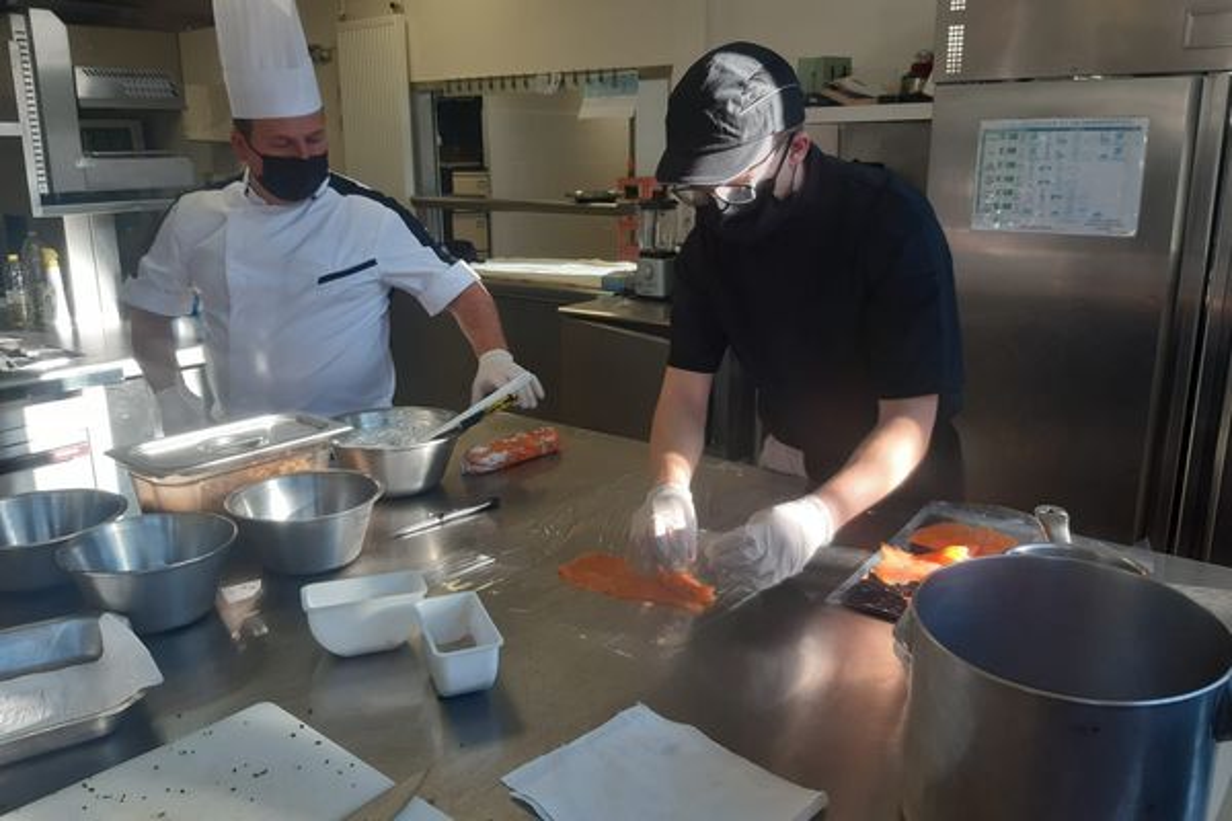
Prompt: Find the depth of the man wearing black cap seen at (795, 323). (Unit: metres) Tell me briefly.
Response: That's 2.54 m.

Prompt: Measure the white disposable glove seen at (768, 544) to the red object on counter seen at (637, 583), straight line. (Unit: metres) Tell me briefly.
Response: Just about 0.21 m.

Prompt: How far from the man wearing black cap seen at (795, 323) is the stainless steel mixing bowl seen at (150, 567) in metres? Tell me briefly.
Response: About 1.17 m, straight-line.

Prompt: i need the depth for the metal tray seen at (224, 446)
(Unit: metres) Tell me briefly.
Response: That's 2.34 m.

